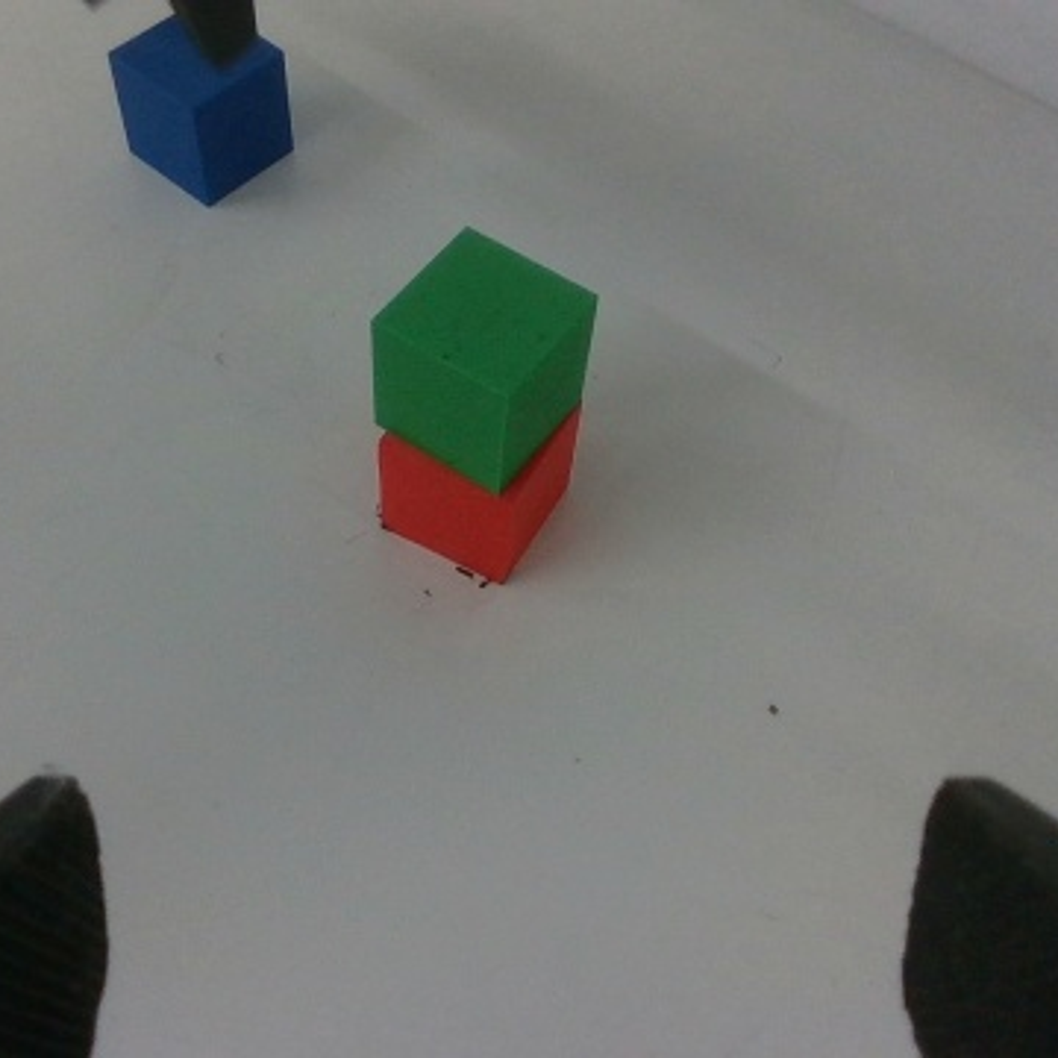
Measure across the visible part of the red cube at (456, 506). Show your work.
True span ≈ 6.7 cm
Endpoints: (380, 517), (566, 491)
Span in pixels = √((566 − 380)² + (517 − 491)²) = 188 px
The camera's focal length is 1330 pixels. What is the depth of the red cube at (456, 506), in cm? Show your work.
Distance = focal length × true span ÷ span in pixels = 1330 × 6.7 ÷ 188 = 47.4 cm
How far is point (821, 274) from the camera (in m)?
0.544
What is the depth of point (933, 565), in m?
0.474
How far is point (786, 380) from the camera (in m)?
0.516
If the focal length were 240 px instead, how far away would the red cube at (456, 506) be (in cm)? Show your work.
Distance = focal length × true span ÷ span in pixels = 240 × 6.7 ÷ 188 = 8.6 cm
